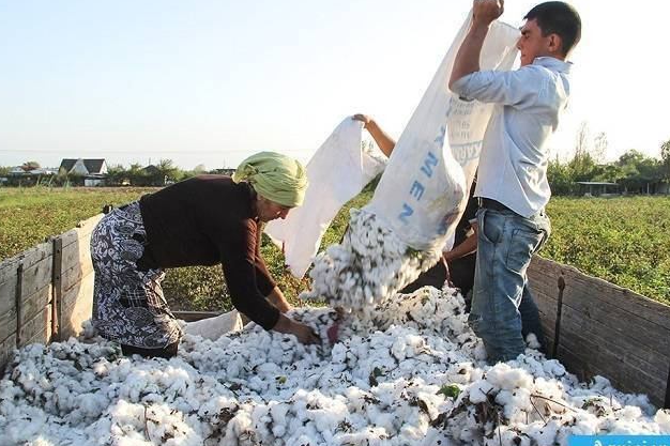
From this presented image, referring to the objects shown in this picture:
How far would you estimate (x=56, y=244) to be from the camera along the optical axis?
346cm

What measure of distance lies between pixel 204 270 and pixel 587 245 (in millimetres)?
7900

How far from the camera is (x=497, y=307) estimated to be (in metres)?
2.93

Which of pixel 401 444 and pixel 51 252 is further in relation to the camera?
pixel 51 252

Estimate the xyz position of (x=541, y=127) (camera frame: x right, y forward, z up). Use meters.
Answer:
(1.01, 2.88, 0.47)

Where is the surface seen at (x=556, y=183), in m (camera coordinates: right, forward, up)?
(19.52, 51.70, 3.50)

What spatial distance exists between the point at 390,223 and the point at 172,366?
135cm

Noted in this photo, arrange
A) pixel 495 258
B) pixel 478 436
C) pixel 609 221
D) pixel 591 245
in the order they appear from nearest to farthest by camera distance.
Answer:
pixel 478 436
pixel 495 258
pixel 591 245
pixel 609 221

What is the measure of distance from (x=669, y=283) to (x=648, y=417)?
654cm

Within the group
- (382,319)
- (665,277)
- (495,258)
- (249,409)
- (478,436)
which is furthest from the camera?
(665,277)

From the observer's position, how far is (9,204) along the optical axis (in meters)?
28.1

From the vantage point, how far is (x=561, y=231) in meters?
15.1

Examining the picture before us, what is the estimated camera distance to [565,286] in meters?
3.25

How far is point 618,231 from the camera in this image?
50.0 feet

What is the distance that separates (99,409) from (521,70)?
2496mm

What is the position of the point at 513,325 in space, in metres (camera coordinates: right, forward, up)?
(0.90, 2.95, -0.52)

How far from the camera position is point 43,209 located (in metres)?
24.6

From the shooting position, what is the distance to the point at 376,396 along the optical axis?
7.65 feet

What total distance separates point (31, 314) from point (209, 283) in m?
4.30

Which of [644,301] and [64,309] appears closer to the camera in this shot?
[644,301]

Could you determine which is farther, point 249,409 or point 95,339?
point 95,339

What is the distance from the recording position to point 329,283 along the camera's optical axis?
335 centimetres

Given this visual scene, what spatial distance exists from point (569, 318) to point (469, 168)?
100 centimetres
